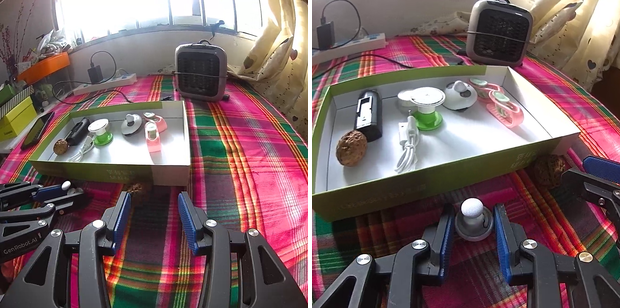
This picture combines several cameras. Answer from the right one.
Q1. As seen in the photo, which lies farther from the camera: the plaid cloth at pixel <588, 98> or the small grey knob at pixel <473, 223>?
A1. The plaid cloth.

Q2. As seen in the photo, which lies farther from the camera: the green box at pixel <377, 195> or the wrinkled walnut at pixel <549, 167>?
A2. The wrinkled walnut.

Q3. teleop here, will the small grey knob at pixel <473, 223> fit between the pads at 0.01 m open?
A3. Nope.

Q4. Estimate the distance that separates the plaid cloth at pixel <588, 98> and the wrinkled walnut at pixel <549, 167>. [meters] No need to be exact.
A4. 0.32 m.

